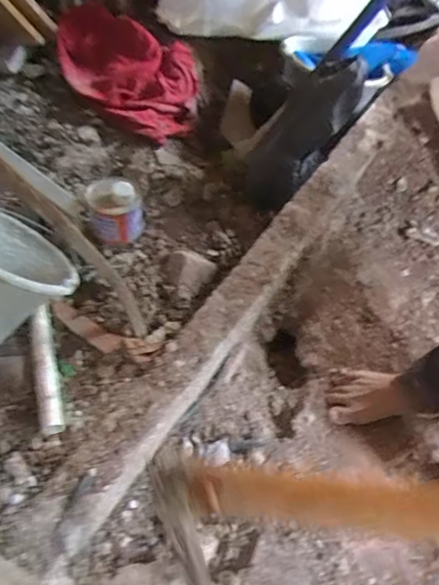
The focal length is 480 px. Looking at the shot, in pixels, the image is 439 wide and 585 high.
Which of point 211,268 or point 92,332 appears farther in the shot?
point 211,268

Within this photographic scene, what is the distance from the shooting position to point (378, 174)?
3.474 feet

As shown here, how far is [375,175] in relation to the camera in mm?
1059

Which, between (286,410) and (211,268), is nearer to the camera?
(286,410)

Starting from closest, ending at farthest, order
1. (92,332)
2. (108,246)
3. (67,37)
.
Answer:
(92,332) → (108,246) → (67,37)

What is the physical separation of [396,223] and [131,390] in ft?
2.191

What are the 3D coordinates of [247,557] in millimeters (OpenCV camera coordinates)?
(43, 401, 730)

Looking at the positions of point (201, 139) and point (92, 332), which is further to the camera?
point (201, 139)

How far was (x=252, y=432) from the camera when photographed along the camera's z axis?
83.1 cm

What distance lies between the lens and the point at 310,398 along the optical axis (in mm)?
851

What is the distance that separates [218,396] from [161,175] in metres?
0.480

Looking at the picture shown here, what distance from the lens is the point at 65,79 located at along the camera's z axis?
111.8 cm

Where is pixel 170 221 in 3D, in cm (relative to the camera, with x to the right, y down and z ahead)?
(-10.0, -14.4, 98.7)

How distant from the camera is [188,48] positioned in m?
1.152

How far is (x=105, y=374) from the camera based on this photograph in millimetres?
780

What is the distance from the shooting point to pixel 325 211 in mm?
977

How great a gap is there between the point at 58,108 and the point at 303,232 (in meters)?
0.626

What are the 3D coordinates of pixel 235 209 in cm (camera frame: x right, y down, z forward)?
(3.4, -18.2, 106.0)

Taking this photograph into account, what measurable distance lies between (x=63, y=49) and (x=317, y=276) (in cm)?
78.3

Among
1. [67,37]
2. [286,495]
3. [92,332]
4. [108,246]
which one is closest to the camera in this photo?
[286,495]

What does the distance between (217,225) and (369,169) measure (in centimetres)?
35.4

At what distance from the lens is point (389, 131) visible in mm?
1084

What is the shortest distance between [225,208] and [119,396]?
1.586 ft
